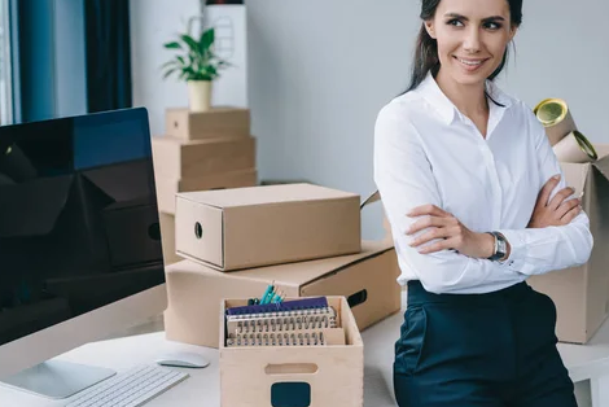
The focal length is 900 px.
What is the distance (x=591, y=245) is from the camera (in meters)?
1.86

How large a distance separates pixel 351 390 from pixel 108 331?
0.52 metres

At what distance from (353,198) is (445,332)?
50 centimetres

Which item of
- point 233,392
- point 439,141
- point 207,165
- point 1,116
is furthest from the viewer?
point 207,165

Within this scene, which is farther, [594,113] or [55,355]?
[594,113]

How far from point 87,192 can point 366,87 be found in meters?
3.81

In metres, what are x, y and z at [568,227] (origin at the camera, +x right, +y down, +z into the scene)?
(0.54, 0.05, 1.83)

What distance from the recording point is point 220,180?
4.52 meters

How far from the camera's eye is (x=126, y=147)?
179cm

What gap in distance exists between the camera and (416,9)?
17.4ft

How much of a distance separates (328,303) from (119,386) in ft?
1.39

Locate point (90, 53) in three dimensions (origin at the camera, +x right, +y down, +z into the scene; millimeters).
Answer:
(-1044, -728, 4365)

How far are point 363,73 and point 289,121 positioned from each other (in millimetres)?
528

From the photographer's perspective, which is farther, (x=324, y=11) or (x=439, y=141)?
(x=324, y=11)

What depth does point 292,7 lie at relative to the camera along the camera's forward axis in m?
5.28

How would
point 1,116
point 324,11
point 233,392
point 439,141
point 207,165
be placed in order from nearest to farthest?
point 233,392 < point 439,141 < point 1,116 < point 207,165 < point 324,11

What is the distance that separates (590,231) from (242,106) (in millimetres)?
3315

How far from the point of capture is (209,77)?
460cm

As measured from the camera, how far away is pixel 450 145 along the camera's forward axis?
5.99 ft

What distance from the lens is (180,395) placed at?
65.8 inches

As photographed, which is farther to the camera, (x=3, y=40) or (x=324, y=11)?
(x=324, y=11)

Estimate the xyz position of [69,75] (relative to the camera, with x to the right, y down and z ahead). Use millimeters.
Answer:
(-1128, -612, 4306)

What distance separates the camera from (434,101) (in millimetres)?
1866
